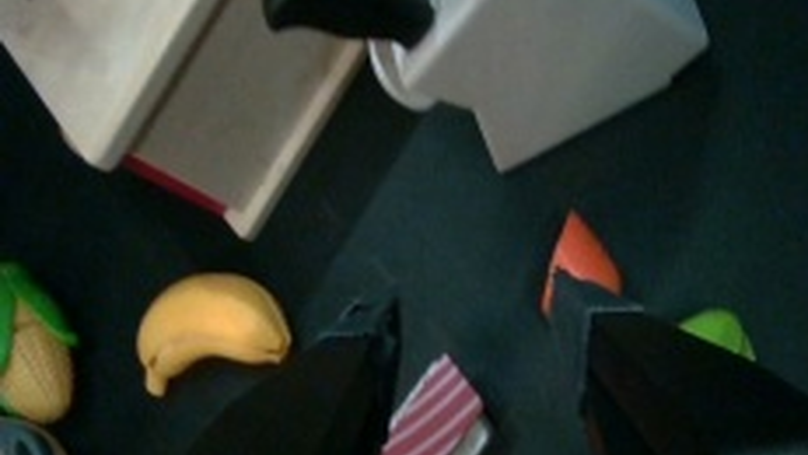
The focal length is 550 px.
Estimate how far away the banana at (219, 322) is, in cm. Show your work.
Physical span ≈ 8.2 cm
Edge pixels: (138, 346), (279, 306)
Apparent span = sqrt((279 - 138)^2 + (346 - 306)^2) = 147 px
Depth = focal length * physical span / apparent span = 550 * 8.2 / 147 = 30.7 cm
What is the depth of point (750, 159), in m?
0.250
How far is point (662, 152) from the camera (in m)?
0.262
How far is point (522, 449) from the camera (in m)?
0.255
